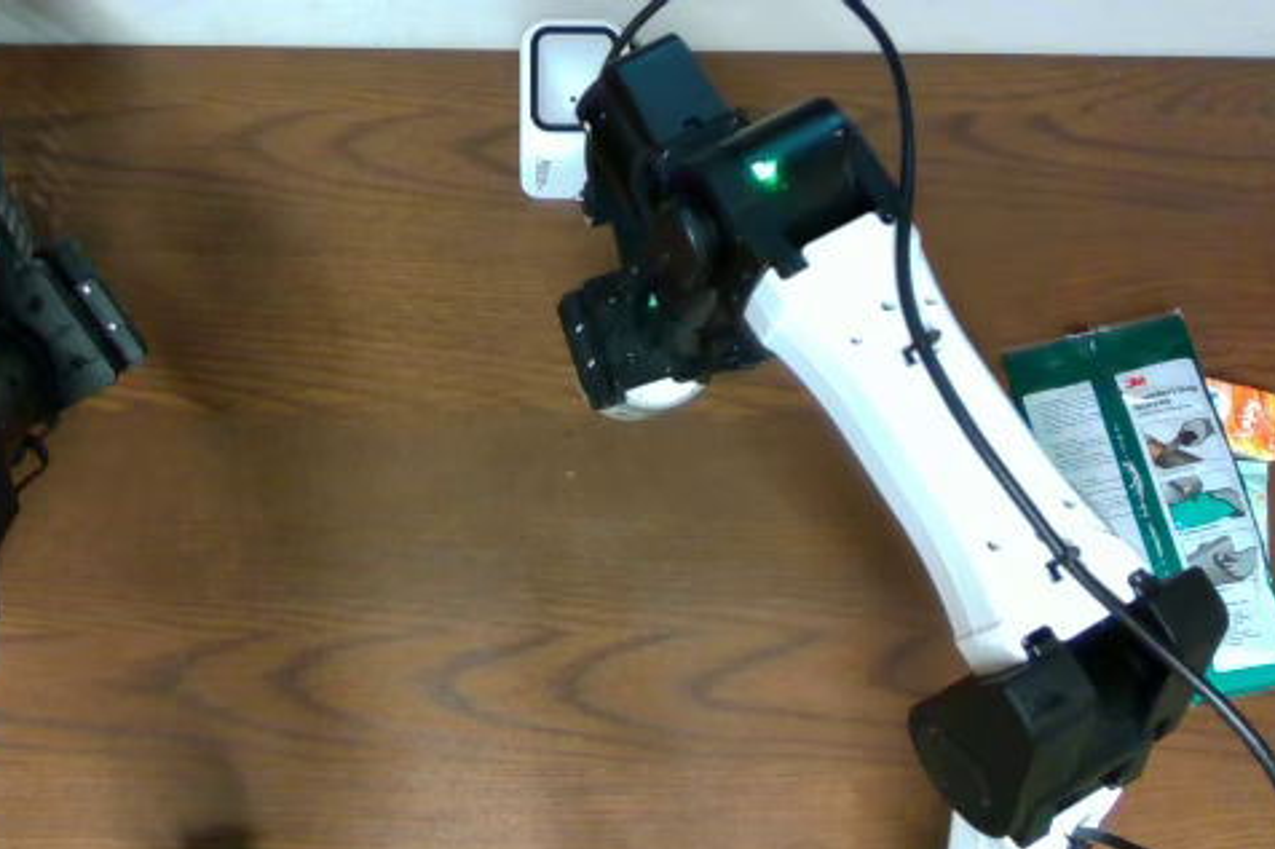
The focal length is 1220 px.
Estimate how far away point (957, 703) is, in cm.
48.4
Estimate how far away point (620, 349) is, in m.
0.665
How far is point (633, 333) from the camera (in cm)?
66.7
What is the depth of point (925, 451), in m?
0.467
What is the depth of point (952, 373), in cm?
47.2
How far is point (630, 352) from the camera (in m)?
0.665
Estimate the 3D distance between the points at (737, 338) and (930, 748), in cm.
24.8
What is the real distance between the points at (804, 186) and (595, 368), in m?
0.213
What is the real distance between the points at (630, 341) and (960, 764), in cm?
27.8
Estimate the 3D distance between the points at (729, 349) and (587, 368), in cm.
7.9
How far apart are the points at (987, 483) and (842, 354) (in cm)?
7.4
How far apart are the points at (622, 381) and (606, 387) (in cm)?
2.7
